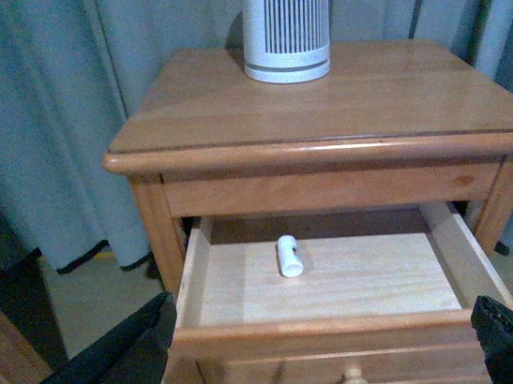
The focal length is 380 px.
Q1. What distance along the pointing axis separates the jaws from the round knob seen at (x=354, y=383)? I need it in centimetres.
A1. 16.4 cm

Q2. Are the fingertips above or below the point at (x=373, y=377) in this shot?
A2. above

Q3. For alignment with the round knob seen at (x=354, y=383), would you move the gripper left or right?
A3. right

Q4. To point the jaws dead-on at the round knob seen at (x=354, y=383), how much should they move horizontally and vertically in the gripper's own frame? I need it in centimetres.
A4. 5.7 cm right / 24.4 cm down

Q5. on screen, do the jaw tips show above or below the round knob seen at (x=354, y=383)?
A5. above

